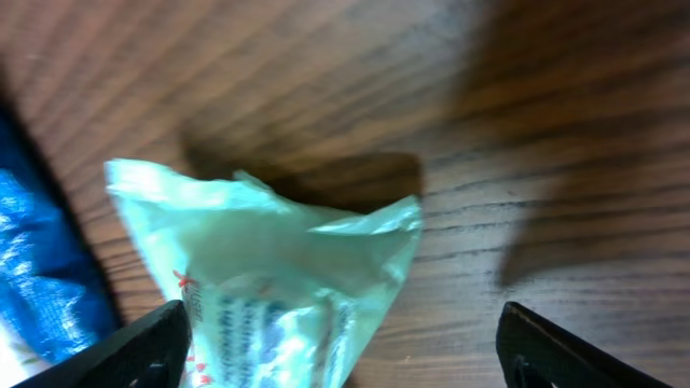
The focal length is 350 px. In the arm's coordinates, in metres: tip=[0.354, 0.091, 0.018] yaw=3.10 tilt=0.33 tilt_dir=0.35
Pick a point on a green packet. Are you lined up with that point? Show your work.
Green packet: at (284, 269)
Going straight down, the gripper lands at: (341, 320)
Gap right in the image ≈ -0.017 m
Gap up in the image ≈ 0.012 m
Image right, in the arm's axes = (cos(yaw), sin(yaw)) = (cos(3.10), sin(3.10)) = (-0.999, 0.042)
Image up, in the arm's axes = (-sin(yaw), cos(yaw)) = (-0.042, -0.999)
Move = gap right × image right + gap up × image up = -0.017 × (-0.999, 0.042) + 0.012 × (-0.042, -0.999) = (0.016, -0.013) m
Target = tip + move = (0.354, 0.091) + (0.016, -0.013) = (0.370, 0.078) m
Distance to move = √(0.016² + (-0.013)²) = 0.021 m
Lined up (within 0.02 m)? 0.021 ≥ 0.02, so no
